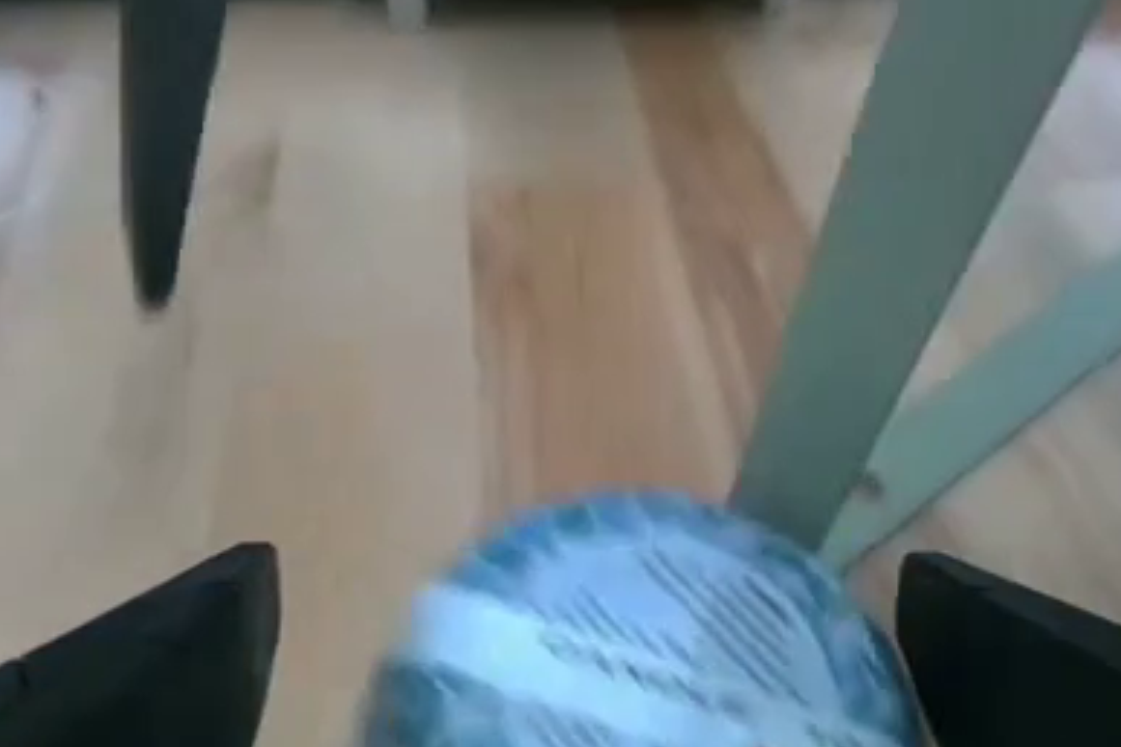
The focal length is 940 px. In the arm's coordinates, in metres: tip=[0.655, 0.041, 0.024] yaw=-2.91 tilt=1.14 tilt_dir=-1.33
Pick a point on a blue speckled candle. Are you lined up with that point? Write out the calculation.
Blue speckled candle: at (647, 719)
Going straight down, the gripper lands at: (598, 586)
Error right in the picture ≈ 0.002 m
Error up in the picture ≈ -0.022 m
Picture right, in the arm's axes = (cos(yaw), sin(yaw)) = (cos(-2.91), sin(-2.91)) = (-0.973, -0.230)
Picture up, in the arm's axes = (-sin(yaw), cos(yaw)) = (0.230, -0.973)
Move = error right × picture right + error up × picture up = 0.002 × (-0.973, -0.230) + (-0.022) × (0.230, -0.973) = (-0.007, 0.021) m
New position = tip + move = (0.655, 0.041) + (-0.007, 0.021) = (0.648, 0.062) m
Distance to move = √((-0.007)² + 0.021²) = 0.022 m
Lined up (within 0.02 m)? 0.022 ≥ 0.02, so no
